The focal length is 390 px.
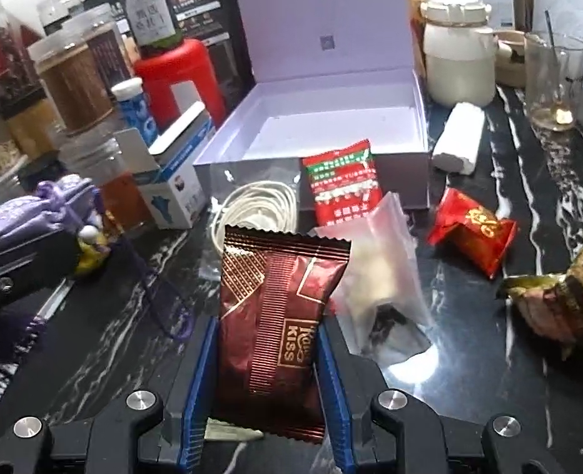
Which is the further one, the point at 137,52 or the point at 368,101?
the point at 368,101

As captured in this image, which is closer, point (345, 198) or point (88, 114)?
point (345, 198)

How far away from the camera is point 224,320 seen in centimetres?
11.7

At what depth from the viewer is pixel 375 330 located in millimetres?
253

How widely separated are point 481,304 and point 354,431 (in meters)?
0.21

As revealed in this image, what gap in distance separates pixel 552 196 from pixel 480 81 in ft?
0.63

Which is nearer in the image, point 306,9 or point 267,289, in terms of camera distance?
point 267,289

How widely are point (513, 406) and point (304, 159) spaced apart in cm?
24.8

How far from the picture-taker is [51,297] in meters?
0.33

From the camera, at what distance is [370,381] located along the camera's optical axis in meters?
0.09

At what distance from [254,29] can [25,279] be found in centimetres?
47.1

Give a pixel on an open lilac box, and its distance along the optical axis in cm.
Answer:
[324, 135], 47.0 cm

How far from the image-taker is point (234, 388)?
11.3 centimetres

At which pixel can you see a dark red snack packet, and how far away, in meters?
(274, 328), 0.114 meters

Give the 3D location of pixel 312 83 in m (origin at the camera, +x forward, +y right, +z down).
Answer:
(0.498, 0.031, -0.209)

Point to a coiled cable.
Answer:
[259, 204]

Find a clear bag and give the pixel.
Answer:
(381, 272)

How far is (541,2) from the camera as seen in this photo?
0.66 m

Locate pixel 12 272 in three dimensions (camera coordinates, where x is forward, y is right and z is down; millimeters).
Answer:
(106, -94, 13)

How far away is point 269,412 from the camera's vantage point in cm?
11.2

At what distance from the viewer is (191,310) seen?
0.30 metres
